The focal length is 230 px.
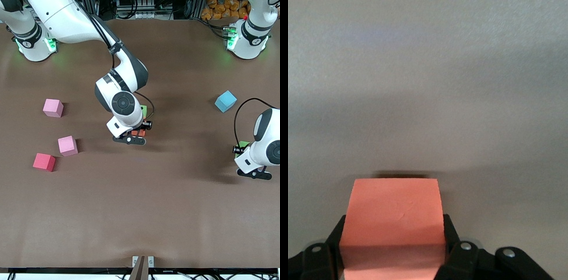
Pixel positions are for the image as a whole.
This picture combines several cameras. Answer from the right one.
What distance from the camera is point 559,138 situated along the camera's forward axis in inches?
7.20

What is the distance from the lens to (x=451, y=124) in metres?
0.18

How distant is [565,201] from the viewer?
201 mm

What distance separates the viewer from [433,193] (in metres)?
0.16

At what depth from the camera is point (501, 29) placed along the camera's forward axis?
15.7 centimetres

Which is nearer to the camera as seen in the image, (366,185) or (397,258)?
(397,258)

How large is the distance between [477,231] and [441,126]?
104mm

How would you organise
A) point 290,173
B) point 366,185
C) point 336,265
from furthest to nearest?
1. point 290,173
2. point 366,185
3. point 336,265

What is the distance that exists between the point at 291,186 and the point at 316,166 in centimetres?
3.3

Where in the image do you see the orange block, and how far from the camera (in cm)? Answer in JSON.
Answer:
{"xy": [393, 212], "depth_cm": 14.2}

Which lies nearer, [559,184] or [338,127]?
[338,127]

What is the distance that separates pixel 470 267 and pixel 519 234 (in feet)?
0.45

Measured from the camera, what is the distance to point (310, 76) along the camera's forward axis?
161 millimetres

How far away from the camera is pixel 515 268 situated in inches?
3.82

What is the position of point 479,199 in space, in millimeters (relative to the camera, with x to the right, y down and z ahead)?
(44, 51, 198)

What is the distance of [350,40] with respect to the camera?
0.15 metres

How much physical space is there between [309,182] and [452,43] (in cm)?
16.0

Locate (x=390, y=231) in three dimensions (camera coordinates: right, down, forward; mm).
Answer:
(-22, 53, 130)
